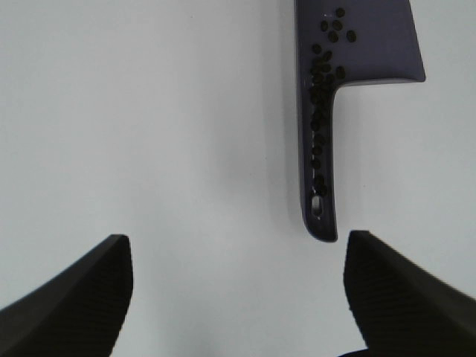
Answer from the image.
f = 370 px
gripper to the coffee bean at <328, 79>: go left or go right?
Right.
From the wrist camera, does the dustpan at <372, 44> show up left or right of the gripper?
Right.
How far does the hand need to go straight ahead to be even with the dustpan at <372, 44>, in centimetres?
25.5 centimetres.
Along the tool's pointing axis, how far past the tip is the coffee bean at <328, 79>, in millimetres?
238 millimetres.
